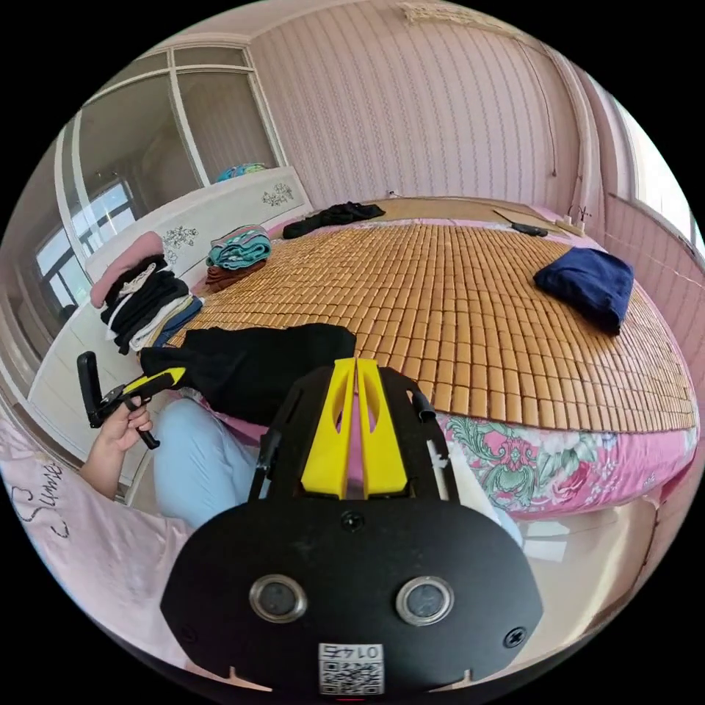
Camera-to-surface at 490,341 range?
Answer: Around 0.288 m.
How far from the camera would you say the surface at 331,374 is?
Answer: Around 0.104 m.
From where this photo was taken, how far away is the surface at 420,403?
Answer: Around 0.084 m.
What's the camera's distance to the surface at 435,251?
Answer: Around 0.546 m.
